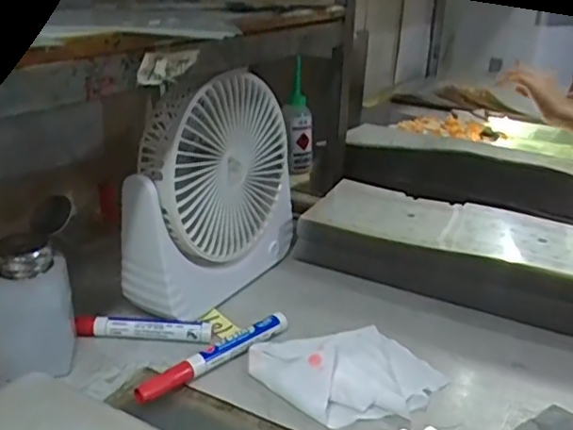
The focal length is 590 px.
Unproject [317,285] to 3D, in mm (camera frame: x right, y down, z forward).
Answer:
(31, 71, 597)

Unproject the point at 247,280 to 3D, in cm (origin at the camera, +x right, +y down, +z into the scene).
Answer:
(-3.7, 6.3, 56.5)

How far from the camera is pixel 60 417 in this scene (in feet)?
1.215

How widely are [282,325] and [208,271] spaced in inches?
3.14

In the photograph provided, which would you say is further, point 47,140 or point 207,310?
point 47,140

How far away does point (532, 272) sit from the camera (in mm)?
512

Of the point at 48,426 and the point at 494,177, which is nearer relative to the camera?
the point at 48,426

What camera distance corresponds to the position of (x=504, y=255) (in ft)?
1.725

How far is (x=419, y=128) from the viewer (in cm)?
124.1

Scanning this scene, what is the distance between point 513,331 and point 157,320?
0.312 metres

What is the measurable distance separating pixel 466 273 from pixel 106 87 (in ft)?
1.175

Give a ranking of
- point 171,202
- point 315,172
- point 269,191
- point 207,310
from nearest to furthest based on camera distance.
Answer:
point 171,202, point 207,310, point 269,191, point 315,172

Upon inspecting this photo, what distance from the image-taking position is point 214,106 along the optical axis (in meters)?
0.486

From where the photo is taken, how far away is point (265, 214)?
0.579 meters

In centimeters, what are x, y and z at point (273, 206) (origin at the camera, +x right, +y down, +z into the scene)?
(-1.3, -0.9, 59.1)

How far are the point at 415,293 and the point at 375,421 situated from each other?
19.1 cm

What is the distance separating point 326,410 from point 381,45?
1.087 metres

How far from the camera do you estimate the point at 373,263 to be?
1.943 feet

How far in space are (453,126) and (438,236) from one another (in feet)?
2.718

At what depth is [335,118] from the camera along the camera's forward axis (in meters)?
0.659

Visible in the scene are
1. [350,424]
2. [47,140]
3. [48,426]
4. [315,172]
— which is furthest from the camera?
[315,172]

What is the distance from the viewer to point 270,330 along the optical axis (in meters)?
0.503

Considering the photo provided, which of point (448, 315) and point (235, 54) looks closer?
point (235, 54)
